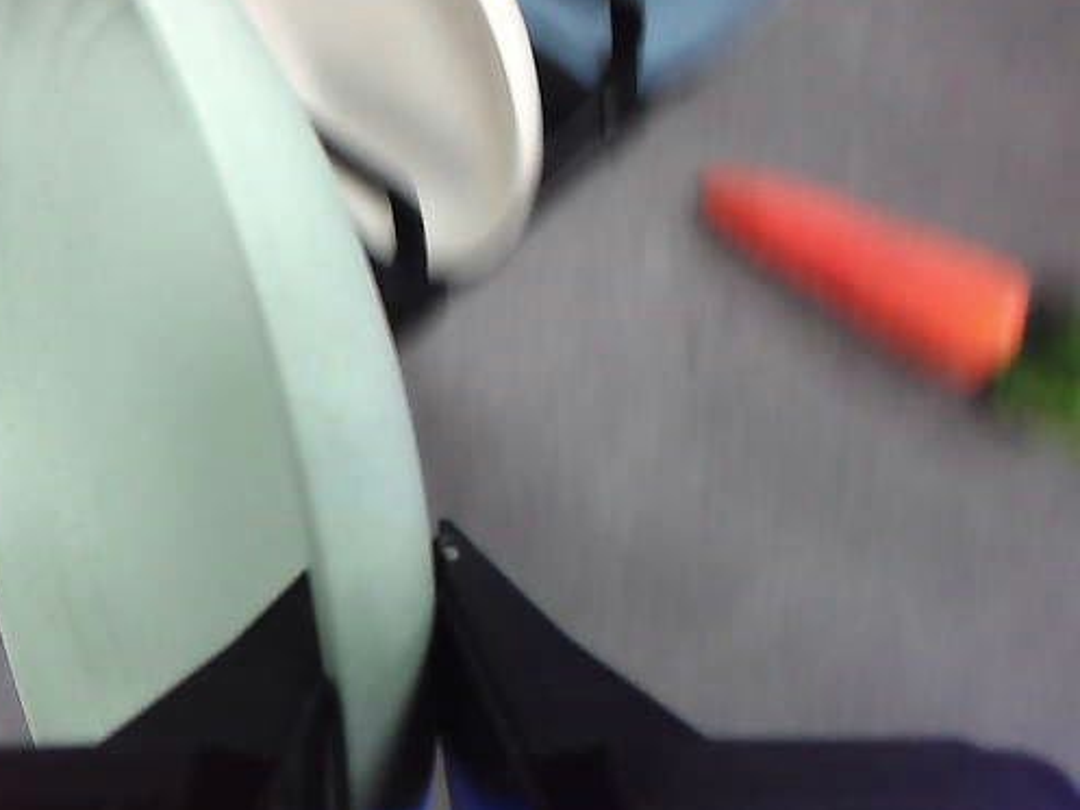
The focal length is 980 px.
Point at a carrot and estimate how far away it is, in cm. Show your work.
Position in the image: (937, 298)
Opposite edges: (705, 211), (1022, 338)
Size in pixels = √((1022 - 705)² + (338 - 211)²) = 341 px
Actual size ≈ 13.4 cm
Depth = focal length · actual size / size in pixels = 980 · 13.4 / 341 = 38.5 cm
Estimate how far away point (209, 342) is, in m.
0.17
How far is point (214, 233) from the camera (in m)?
0.15
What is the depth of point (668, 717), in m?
0.08
